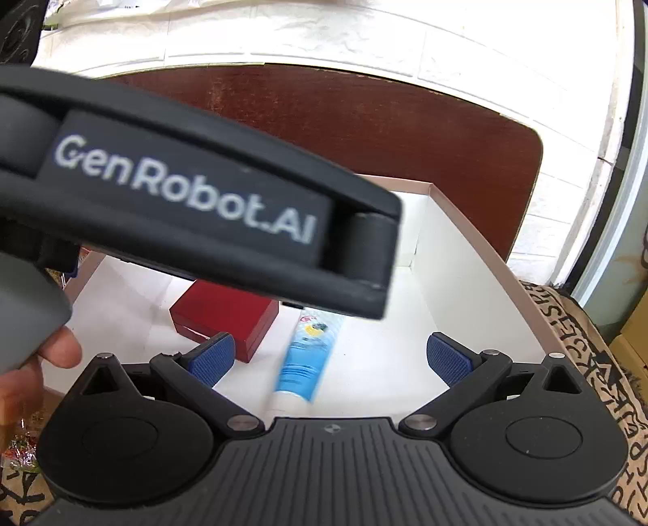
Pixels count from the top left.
[INFO] camera-to-spot at pixel (463, 296) distance (centimetres): 25
[INFO] depth of the spot at pixel (433, 132) (centimetres): 30
[INFO] sensor-to-spot at pixel (421, 174) distance (centimetres): 32
[INFO] estimated depth of the spot at pixel (359, 353) (centimetres): 27
[INFO] the spot at pixel (571, 308) range from camera (centimetres): 35
[INFO] the spot at pixel (215, 18) camera depth (centimetres): 23
